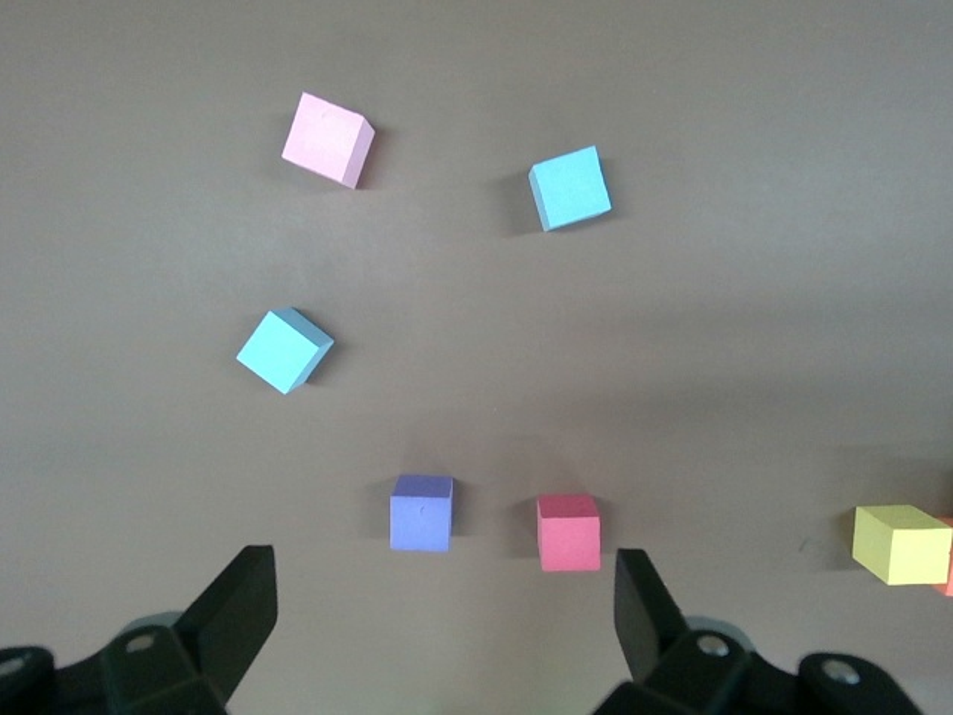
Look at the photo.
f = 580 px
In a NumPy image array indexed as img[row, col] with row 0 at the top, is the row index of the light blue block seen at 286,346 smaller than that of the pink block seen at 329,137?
no
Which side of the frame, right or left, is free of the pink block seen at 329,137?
right
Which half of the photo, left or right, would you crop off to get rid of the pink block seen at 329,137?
left
